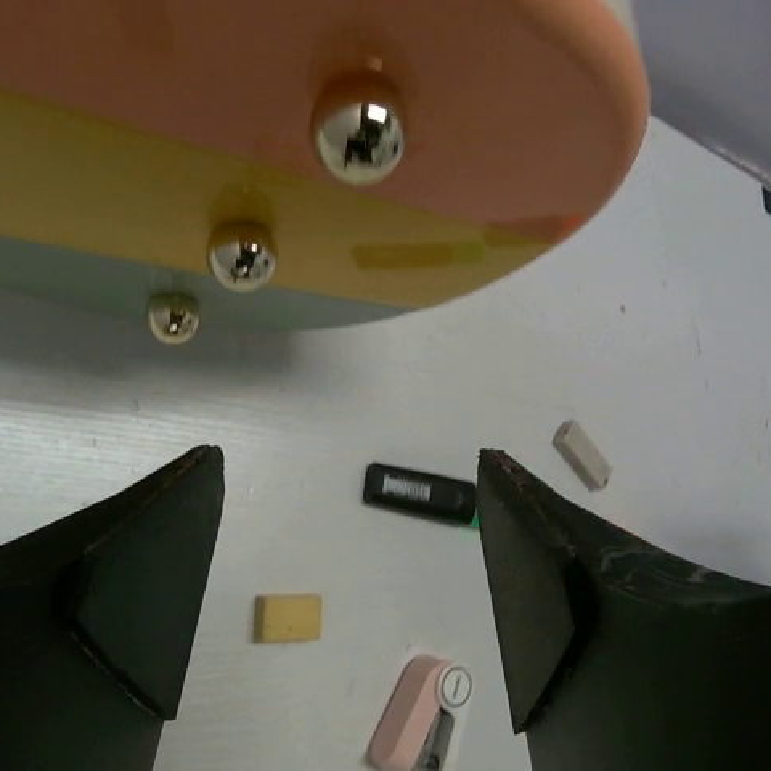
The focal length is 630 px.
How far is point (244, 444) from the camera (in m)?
0.34
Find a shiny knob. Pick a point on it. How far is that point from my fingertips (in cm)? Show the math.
Where the fingertips would meet: pixel (347, 462), depth ≈ 14.9 cm
Shiny knob: pixel (241, 252), depth ≈ 20.0 cm
Ahead = object depth - fingertip depth = 20.0 - 14.9 = 5.1 cm
Right of the fingertips ≈ -3.5 cm
Down from the fingertips ≈ -6.1 cm
Total distance = √(ahead² + right² + down²) = √(5.1² + (-3.5)² + (-6.1)²) = 8.7 cm
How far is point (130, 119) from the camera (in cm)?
15.1
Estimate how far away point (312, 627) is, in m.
0.33
